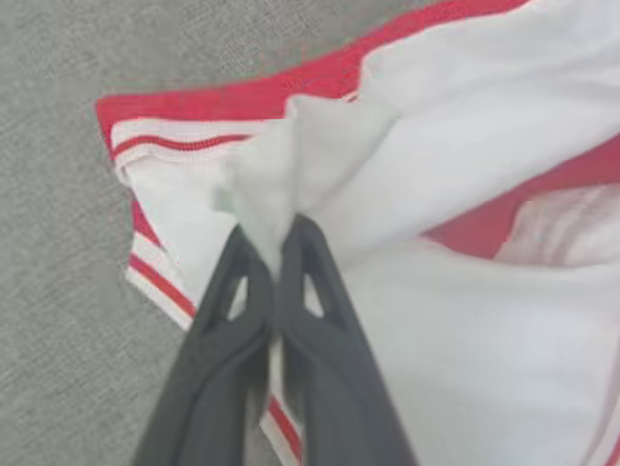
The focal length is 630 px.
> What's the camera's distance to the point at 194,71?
22.7 cm
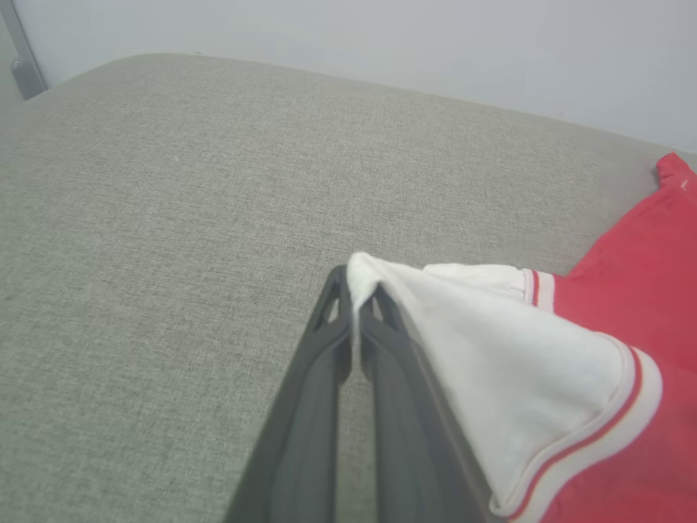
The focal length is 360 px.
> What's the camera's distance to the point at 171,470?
14.0 cm
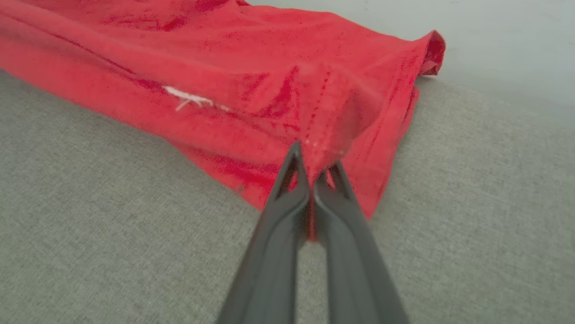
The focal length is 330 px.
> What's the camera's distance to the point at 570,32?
31.4 cm
